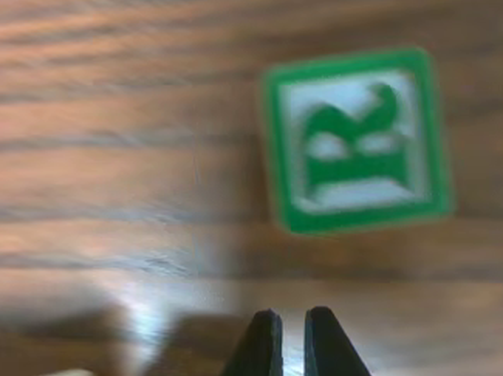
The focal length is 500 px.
The camera sees the block at 358,172 at a depth of 3 inches.
